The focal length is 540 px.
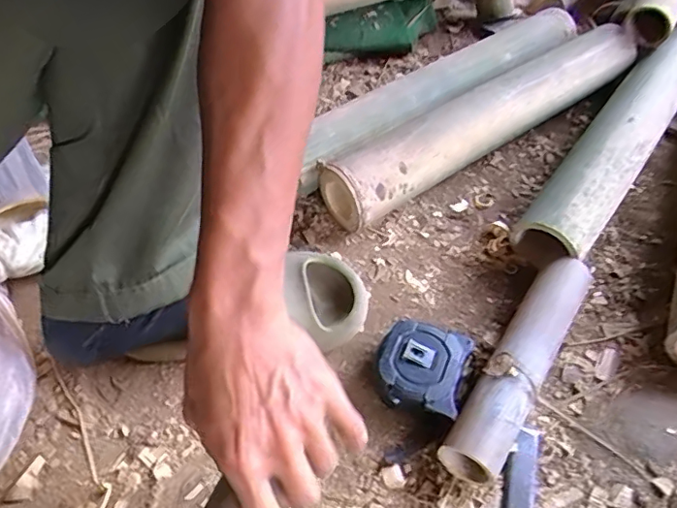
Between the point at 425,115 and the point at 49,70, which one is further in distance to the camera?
the point at 425,115

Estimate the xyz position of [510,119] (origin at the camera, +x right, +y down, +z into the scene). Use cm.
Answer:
(22.3, -17.4, 70.3)

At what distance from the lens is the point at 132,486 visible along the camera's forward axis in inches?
17.58

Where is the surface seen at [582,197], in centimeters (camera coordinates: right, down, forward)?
(25.9, -6.0, 57.7)

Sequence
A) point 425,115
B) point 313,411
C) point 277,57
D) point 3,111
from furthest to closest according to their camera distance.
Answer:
point 425,115 → point 3,111 → point 313,411 → point 277,57

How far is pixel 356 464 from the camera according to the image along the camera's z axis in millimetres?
466

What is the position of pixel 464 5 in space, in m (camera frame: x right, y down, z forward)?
(0.208, -0.412, 0.900)

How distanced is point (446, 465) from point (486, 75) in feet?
1.729

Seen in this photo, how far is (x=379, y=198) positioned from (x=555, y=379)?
25.3 cm

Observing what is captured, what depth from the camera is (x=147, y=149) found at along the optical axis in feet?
1.312

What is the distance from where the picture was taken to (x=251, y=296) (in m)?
0.304

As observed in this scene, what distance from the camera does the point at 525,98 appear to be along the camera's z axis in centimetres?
69.2

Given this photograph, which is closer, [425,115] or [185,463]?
[185,463]

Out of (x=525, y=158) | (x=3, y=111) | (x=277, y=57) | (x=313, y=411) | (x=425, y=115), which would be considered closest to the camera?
(x=277, y=57)

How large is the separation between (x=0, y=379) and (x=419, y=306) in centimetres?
38.0

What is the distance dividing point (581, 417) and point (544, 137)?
39.9 centimetres

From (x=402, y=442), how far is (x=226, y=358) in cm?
23.9

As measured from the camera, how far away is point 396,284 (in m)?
0.580

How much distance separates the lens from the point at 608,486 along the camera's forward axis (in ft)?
1.493

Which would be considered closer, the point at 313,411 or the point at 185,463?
the point at 313,411

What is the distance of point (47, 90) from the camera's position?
37.2cm

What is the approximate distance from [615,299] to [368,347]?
0.278m

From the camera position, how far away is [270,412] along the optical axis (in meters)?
0.302
